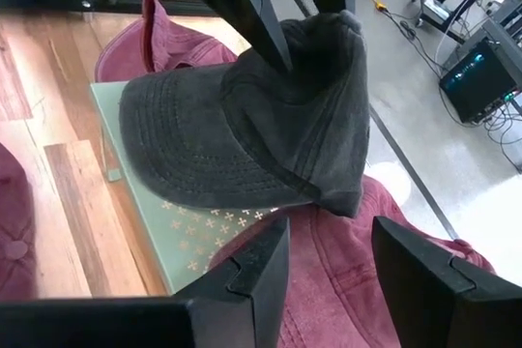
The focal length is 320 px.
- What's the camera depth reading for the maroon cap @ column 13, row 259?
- 0.287 metres
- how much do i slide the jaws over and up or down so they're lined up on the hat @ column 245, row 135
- 0.053 metres to the left, 0.004 metres up
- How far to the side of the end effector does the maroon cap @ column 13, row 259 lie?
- 0.281 metres to the left
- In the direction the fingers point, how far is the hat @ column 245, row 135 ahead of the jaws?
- 0.117 metres
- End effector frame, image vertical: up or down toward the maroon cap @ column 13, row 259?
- down
